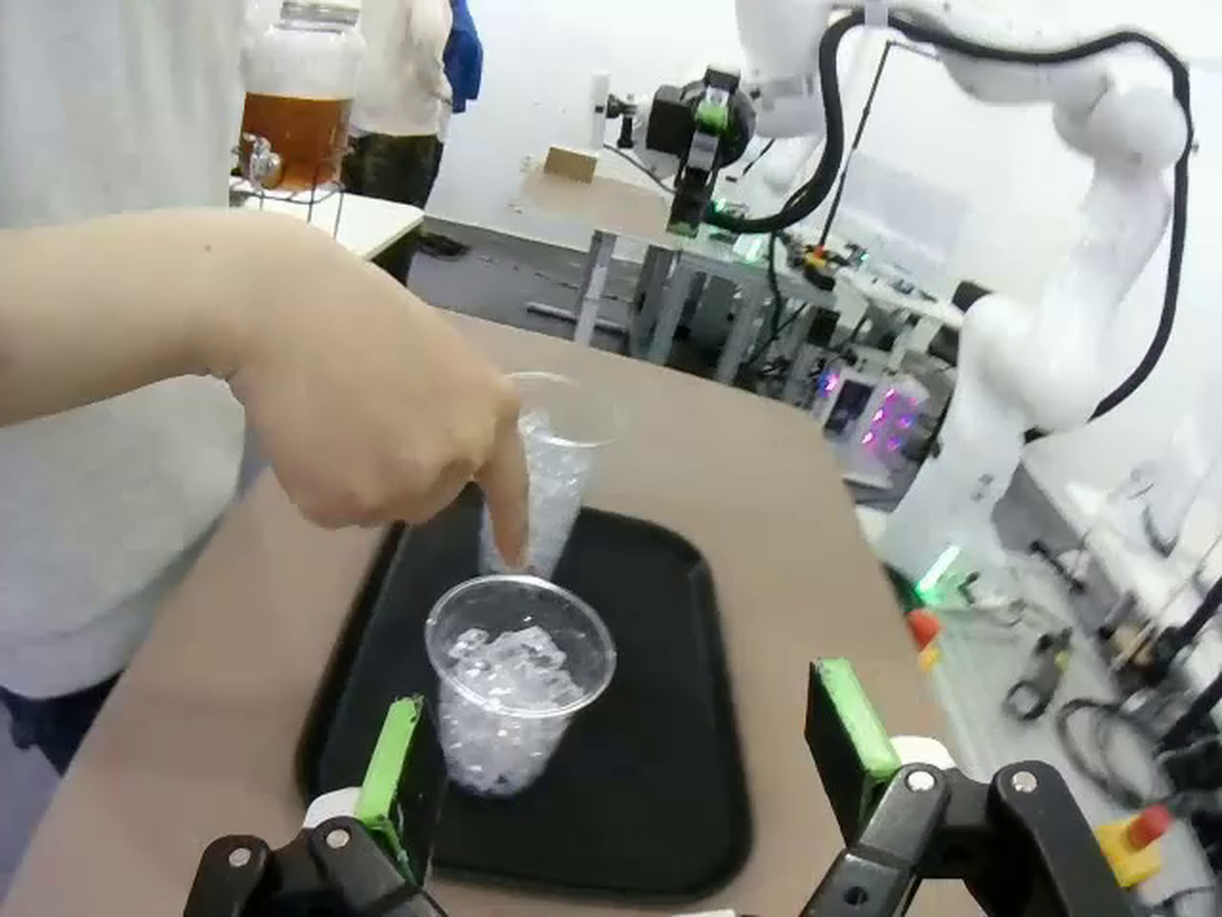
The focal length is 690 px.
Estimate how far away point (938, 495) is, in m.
0.824
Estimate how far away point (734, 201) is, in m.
2.982
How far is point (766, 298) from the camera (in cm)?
243.4
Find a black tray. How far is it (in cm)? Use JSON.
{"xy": [638, 812], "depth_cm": 38.2}
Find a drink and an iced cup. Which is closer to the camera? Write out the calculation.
Drink: pixel (302, 128), depth: about 71.9 cm
Iced cup: pixel (520, 650), depth: about 35.8 cm
Comparison: 35.8 < 71.9
Closer to the camera: iced cup
